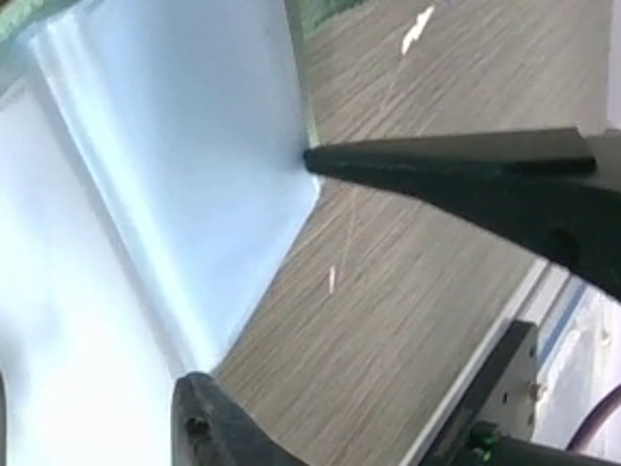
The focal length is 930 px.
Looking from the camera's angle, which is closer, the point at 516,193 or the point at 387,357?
the point at 516,193

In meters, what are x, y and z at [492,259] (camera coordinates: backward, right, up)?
(-0.429, 0.075, -0.012)

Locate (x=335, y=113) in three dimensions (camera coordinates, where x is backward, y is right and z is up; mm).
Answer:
(-272, 5, 33)

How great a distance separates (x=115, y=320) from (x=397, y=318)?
6.93 inches

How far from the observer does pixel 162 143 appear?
0.605 feet

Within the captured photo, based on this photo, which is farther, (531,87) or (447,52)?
(531,87)

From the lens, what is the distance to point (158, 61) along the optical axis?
18.0cm

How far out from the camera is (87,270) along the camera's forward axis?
0.549 ft

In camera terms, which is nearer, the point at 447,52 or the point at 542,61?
the point at 447,52

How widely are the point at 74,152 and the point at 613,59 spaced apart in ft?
1.620

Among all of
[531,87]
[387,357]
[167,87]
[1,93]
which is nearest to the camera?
[1,93]

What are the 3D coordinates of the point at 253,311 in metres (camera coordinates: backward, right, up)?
(-0.227, -0.014, -0.019)

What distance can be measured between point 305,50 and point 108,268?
0.320 feet

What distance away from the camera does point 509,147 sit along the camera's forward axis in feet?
0.662

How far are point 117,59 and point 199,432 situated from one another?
0.084 m

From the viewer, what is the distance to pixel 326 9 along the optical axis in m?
0.248

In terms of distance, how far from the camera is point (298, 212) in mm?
239

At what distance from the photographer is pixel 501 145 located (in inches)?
8.00

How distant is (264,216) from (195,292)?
31 mm

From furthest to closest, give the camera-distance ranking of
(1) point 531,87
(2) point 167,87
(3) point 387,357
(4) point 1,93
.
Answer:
(1) point 531,87 > (3) point 387,357 > (2) point 167,87 > (4) point 1,93

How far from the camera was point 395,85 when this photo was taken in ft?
1.014

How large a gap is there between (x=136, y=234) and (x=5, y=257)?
0.115 feet

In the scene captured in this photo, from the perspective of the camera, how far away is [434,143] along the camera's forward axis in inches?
8.59
